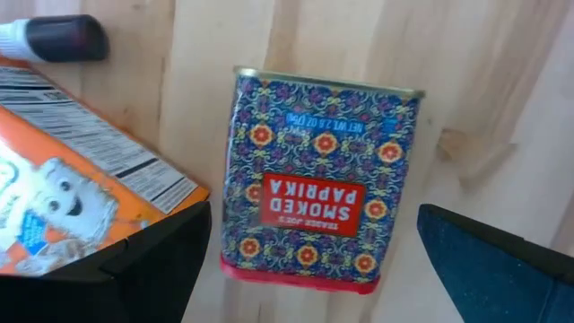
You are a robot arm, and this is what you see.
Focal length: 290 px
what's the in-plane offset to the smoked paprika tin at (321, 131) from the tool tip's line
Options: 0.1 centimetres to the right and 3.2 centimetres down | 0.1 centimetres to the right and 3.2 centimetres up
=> 0.1 centimetres to the right and 3.2 centimetres up
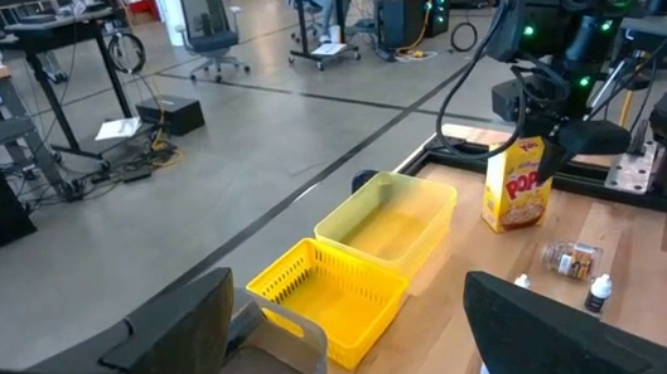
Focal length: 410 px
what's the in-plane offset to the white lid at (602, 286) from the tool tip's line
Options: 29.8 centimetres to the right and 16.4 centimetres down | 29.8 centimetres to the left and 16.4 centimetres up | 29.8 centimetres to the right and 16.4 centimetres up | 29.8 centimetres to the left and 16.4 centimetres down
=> 29.8 centimetres to the right and 16.4 centimetres down
